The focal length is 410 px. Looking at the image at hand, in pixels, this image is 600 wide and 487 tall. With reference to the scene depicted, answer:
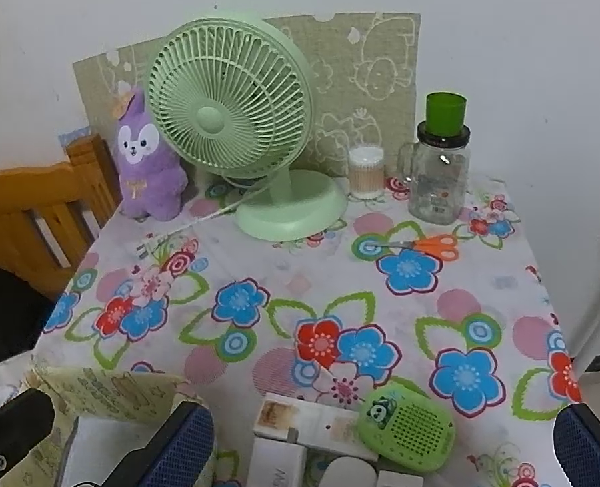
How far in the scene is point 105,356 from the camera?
47.8 centimetres

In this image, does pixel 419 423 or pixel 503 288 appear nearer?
pixel 419 423

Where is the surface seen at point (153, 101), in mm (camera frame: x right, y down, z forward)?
(-191, -180, 478)

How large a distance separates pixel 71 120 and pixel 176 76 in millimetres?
433

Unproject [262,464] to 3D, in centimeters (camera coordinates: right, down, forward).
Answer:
(-4.0, 18.9, 32.1)

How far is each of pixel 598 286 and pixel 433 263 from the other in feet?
1.97

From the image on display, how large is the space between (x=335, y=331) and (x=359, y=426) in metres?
0.14

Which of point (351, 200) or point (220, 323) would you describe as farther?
point (351, 200)

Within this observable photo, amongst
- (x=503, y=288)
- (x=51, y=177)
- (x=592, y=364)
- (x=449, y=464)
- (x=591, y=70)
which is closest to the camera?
(x=449, y=464)

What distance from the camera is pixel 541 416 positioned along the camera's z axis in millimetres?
332

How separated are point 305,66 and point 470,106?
0.33 metres

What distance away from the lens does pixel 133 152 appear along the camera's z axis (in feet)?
2.09

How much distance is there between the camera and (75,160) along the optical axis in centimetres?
69.9

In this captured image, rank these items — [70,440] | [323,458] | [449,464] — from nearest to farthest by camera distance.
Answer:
[449,464] → [323,458] → [70,440]

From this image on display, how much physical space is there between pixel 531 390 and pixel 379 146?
0.46 metres

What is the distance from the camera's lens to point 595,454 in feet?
0.22

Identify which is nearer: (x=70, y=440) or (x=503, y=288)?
(x=70, y=440)

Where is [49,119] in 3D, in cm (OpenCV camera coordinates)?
(-52.5, -26.2, 70.4)

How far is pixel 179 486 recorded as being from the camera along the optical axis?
88 millimetres

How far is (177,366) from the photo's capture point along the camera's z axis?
17.82 inches

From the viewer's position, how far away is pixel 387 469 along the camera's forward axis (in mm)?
327

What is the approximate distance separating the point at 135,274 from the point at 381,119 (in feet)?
1.50

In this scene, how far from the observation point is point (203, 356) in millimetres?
460
